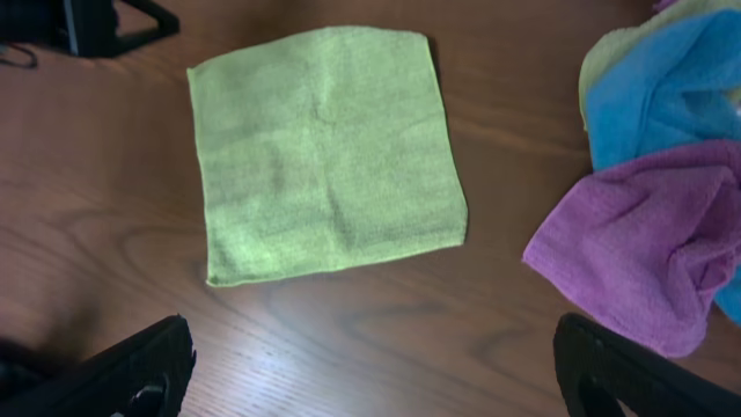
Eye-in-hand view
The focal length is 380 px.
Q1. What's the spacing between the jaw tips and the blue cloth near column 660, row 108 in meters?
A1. 0.384m

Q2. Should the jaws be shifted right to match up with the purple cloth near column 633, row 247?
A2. Yes

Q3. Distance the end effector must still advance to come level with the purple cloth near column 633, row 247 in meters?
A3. 0.207m

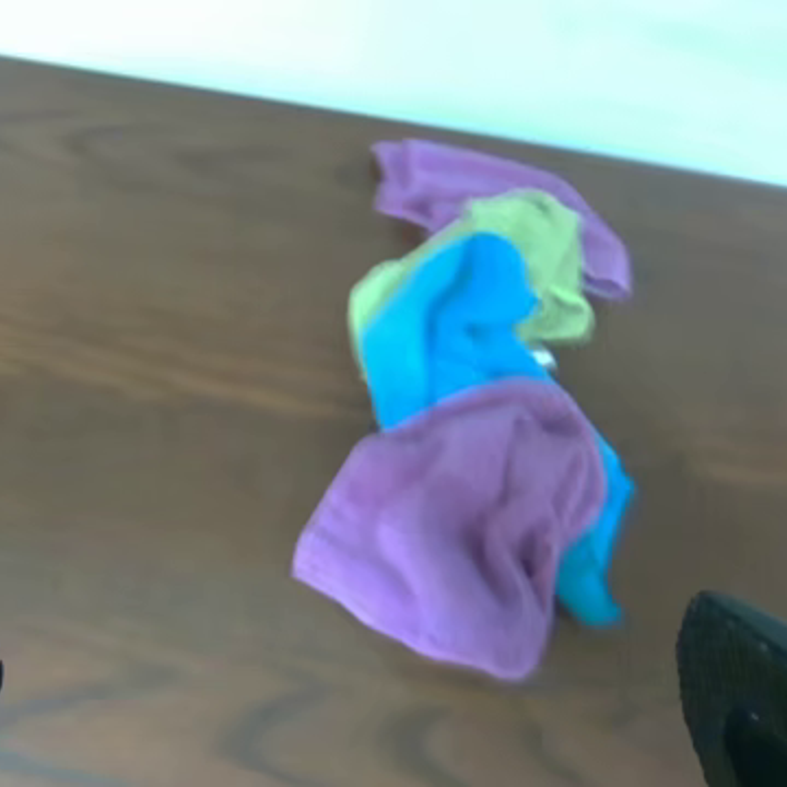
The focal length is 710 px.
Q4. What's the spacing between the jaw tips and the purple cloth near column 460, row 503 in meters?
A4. 0.340m

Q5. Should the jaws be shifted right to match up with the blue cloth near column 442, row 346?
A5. Yes

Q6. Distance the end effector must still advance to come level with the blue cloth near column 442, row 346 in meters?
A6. 0.389m

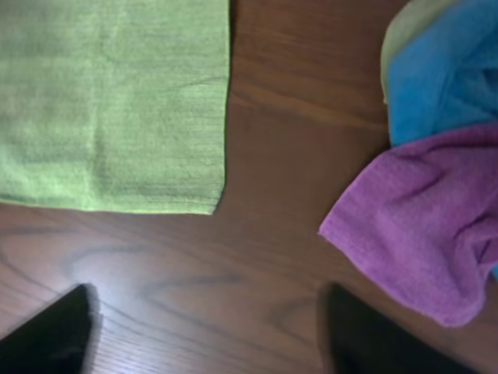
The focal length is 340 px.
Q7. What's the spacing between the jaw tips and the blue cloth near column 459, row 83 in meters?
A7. 0.335m

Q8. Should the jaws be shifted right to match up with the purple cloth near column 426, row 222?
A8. Yes

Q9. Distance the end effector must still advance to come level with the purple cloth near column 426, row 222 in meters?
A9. 0.183m

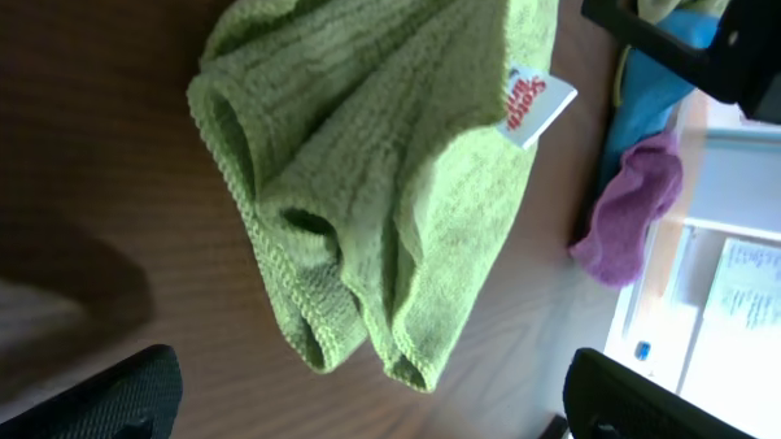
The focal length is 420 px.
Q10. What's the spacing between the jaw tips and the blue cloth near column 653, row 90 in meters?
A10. 0.444m

